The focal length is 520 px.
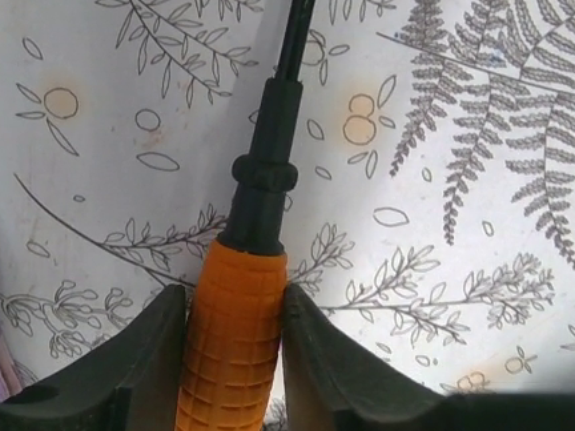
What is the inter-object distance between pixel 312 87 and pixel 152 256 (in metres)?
0.064

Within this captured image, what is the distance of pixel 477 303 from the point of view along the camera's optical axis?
162 mm

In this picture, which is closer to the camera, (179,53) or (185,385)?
(185,385)

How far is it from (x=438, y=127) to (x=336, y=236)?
40 mm

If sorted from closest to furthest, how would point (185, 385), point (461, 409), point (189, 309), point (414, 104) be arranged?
point (461, 409), point (185, 385), point (189, 309), point (414, 104)

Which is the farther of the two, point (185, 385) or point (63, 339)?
point (63, 339)

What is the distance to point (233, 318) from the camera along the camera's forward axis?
126mm

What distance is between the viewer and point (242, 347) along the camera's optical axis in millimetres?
127

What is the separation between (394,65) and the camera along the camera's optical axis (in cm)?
13.7

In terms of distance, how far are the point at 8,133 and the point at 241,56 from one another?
2.50 inches

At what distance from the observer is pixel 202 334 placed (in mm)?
127

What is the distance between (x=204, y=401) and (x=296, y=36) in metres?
0.092

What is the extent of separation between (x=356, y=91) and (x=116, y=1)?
0.064 metres

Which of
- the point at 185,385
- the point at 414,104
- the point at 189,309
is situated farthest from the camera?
the point at 414,104

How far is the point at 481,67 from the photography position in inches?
5.52

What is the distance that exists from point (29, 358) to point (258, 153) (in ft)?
0.310

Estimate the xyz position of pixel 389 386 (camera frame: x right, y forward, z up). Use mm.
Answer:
(15, 80, -26)

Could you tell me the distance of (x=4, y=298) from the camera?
0.466ft

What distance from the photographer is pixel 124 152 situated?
13.4 cm

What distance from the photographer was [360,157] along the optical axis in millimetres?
143

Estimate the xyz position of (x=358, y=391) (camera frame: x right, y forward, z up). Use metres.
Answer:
(0.010, 0.076, -0.026)

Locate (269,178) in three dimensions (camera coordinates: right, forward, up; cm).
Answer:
(-0.4, 12.4, 0.9)

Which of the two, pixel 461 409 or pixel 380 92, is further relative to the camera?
pixel 380 92
